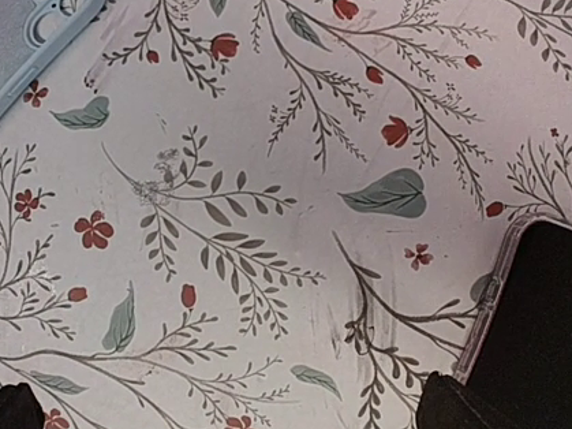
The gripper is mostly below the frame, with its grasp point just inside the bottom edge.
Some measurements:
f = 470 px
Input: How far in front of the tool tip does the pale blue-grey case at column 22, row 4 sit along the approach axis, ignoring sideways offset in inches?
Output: Still 6.0 inches.
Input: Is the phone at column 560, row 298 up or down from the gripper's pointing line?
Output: In the gripper's own frame, the vertical direction toward the phone at column 560, row 298 is down.
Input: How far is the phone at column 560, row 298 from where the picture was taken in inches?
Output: 5.8 inches from the camera.
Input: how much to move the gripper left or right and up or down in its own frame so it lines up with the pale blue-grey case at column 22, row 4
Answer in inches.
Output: The gripper should go 3.8 inches to the left and 3.0 inches up.
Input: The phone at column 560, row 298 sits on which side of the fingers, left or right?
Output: Should be right.
